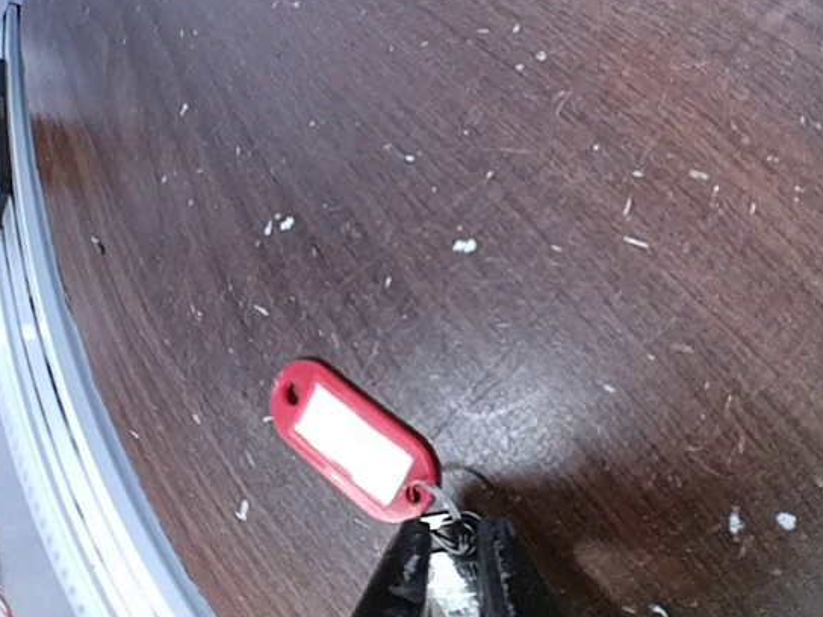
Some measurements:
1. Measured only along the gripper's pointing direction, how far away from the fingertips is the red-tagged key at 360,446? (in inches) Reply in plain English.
Measured along the approach axis, the fingertips are short of the red-tagged key at 360,446 by 0.9 in.
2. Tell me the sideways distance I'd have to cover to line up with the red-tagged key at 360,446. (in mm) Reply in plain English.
To be in line with the red-tagged key at 360,446, the fingertips should slide 21 mm to the left.
